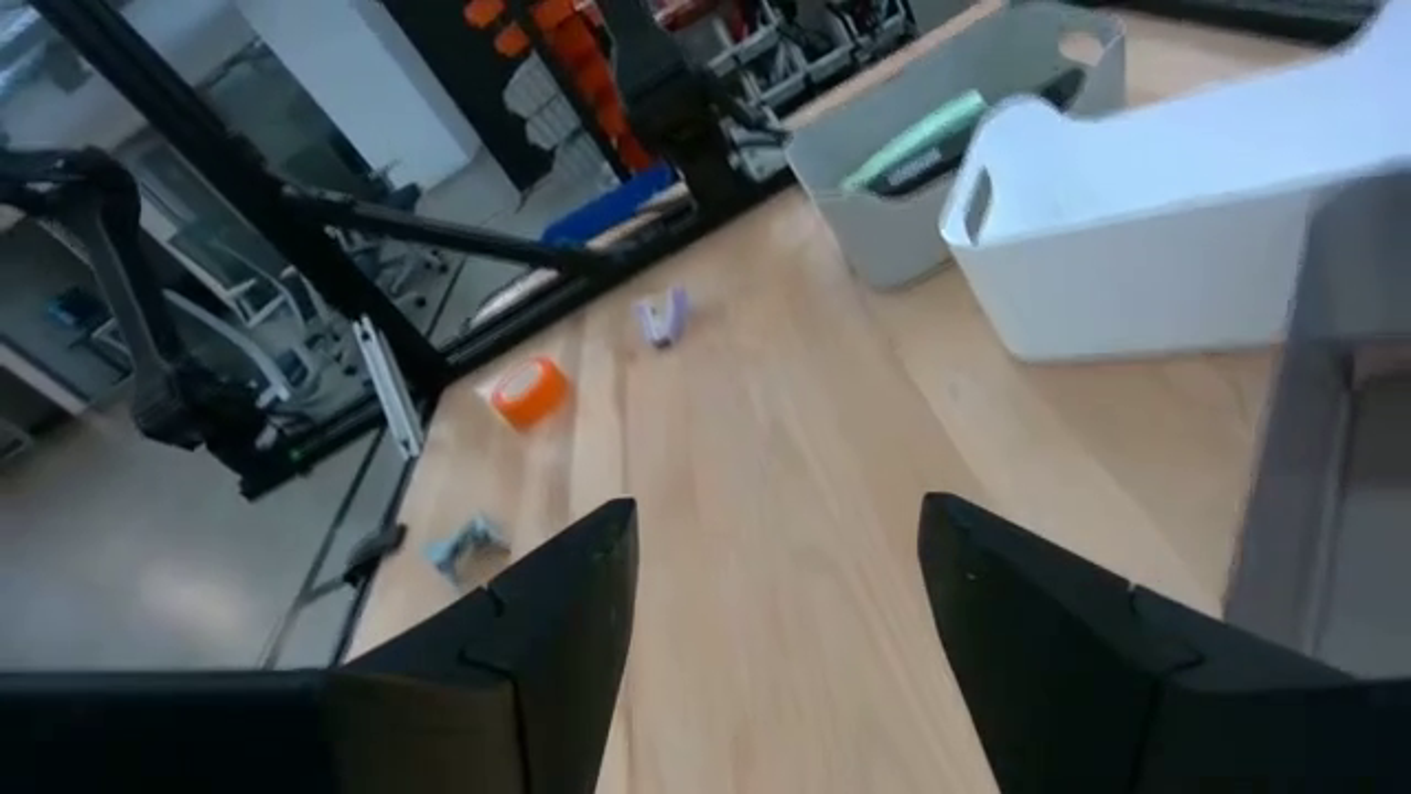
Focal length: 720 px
[request] Would a ruler show the orange tape roll as wider than 3.3 centimeters? (Y/N)
[reply] Y
[request] Compute the depth of the grey bin seen at 1002,58 in camera coordinates. In cm, please. Number only.
[reply] 50.3
